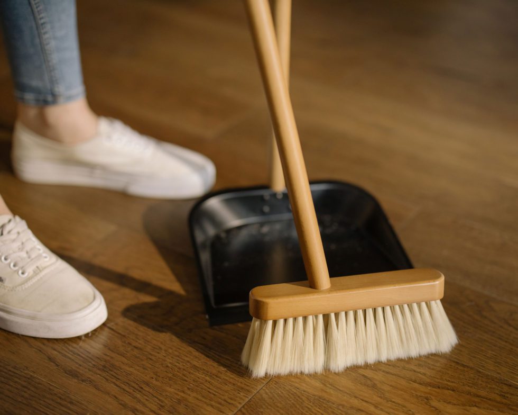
Which one is closer up, the wooden broom block at (347, 294) or the black dustpan at (271, 234)? Answer in JSON. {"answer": "wooden broom block"}
Work out how far the shoe sole at (109, 180) is from the camera's viewpoint. In millimeters, please. No need to be exact. Answer in JSON. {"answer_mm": 1273}
Quick one: depth of the white sneaker at (113, 163)? In millimeters, please. No need to be exact. Answer in JSON. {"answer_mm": 1264}
Check: the broom bristles nearer than 2000 mm to camera? Answer in JSON. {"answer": true}
